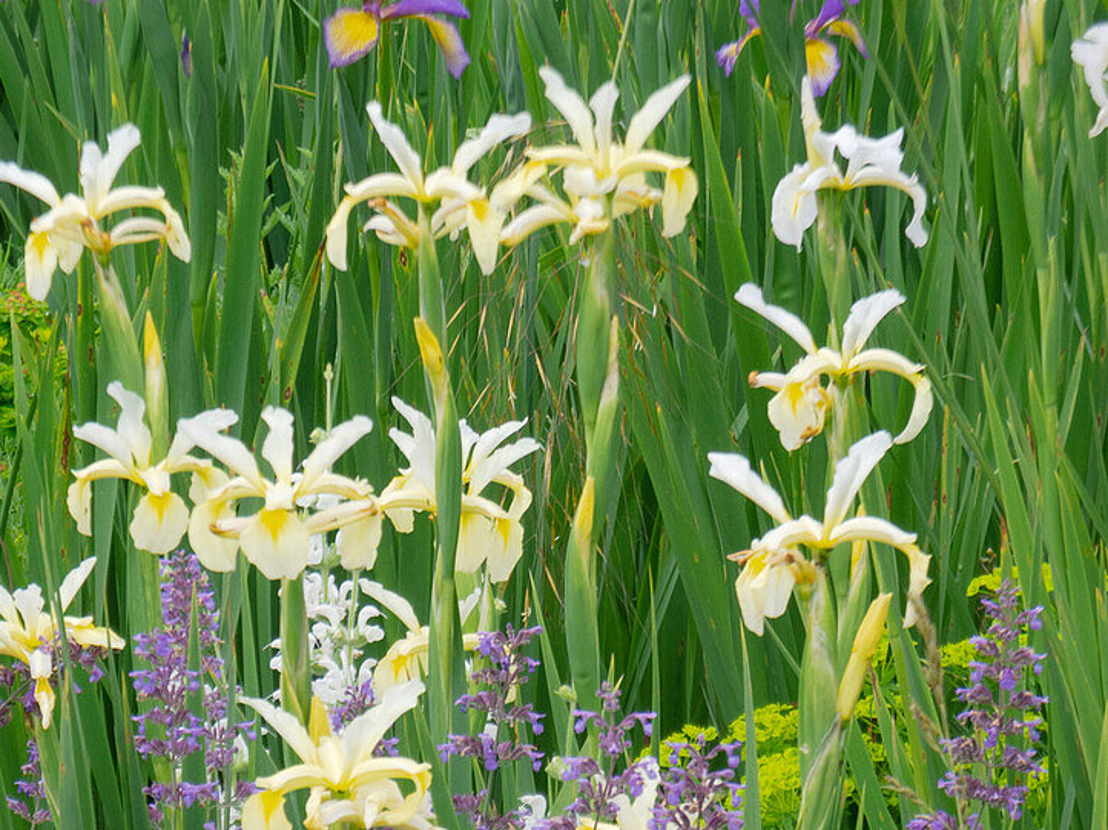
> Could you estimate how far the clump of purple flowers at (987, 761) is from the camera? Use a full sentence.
From the lens, the clump of purple flowers at (987, 761) is about 114.0 cm away.
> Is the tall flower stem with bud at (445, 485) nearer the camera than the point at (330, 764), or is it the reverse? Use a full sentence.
Checking the tall flower stem with bud at (445, 485) against the point at (330, 764), the one with less depth is the point at (330, 764).
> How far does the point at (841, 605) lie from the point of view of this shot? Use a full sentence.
Relative to the camera, the point at (841, 605) sits at a depth of 111.6 cm.
